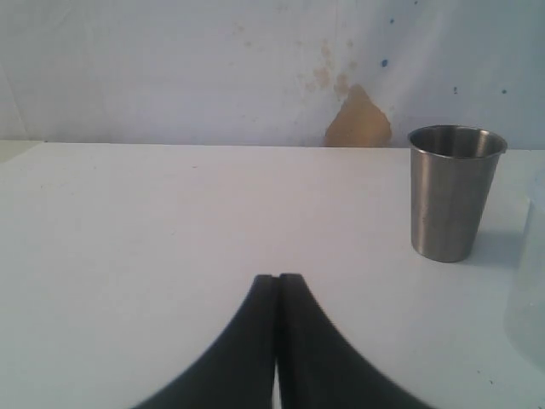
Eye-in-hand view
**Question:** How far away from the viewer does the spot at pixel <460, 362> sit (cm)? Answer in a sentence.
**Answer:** That's 32.4 centimeters.

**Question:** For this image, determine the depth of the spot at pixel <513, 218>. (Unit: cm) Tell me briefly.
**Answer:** 50.5 centimeters or so.

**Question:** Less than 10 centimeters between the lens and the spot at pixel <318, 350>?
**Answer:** yes

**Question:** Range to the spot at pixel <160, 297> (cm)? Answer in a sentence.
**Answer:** That's 39.9 centimeters.

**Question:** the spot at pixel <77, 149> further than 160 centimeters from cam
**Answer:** no

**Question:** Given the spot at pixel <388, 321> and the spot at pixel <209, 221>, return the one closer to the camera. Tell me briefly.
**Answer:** The spot at pixel <388, 321>, I think.

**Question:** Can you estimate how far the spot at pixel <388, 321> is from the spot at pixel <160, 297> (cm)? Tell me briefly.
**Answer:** Estimated: 20.9 centimeters.

